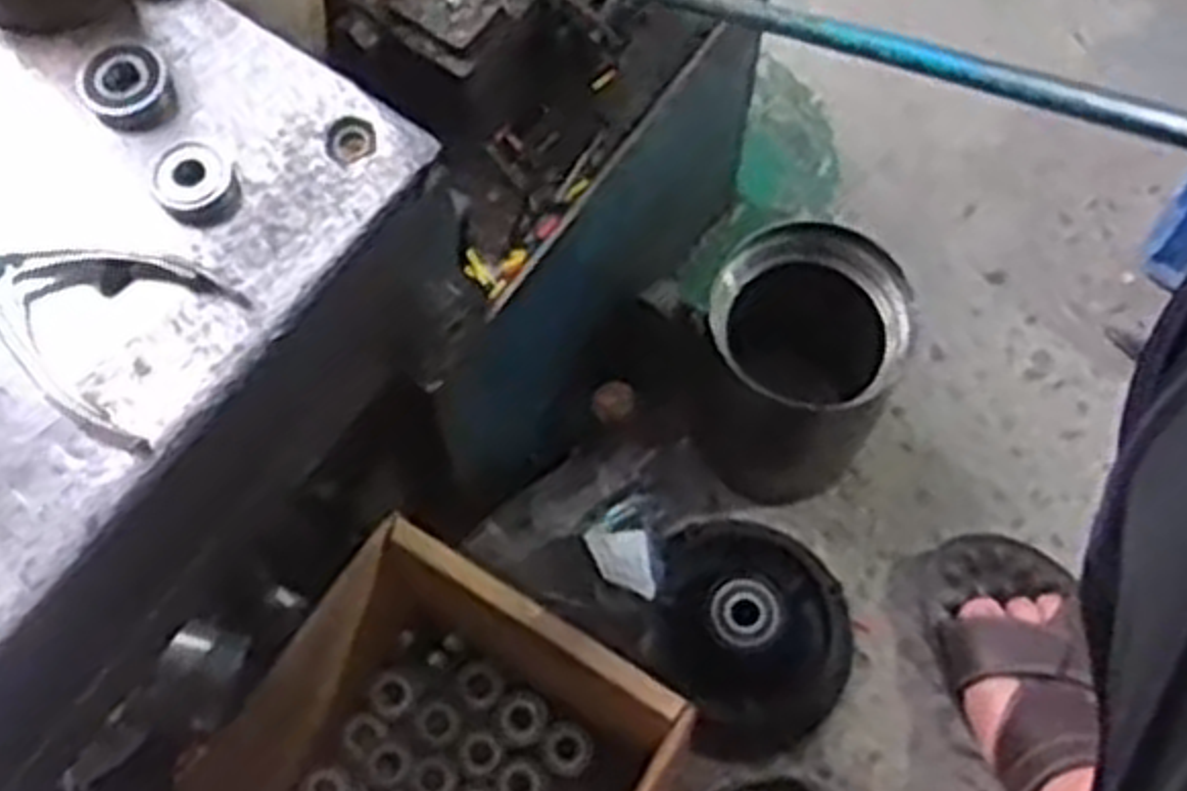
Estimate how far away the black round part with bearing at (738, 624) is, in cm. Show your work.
Opposite edges: (747, 520), (747, 760)
Actual span: about 14.8 cm
Span in pixels = 760 - 520 = 240 px
Focal length: about 1430 px
Depth = focal length * actual span / span in pixels = 1430 * 14.8 / 240 = 88.2 cm
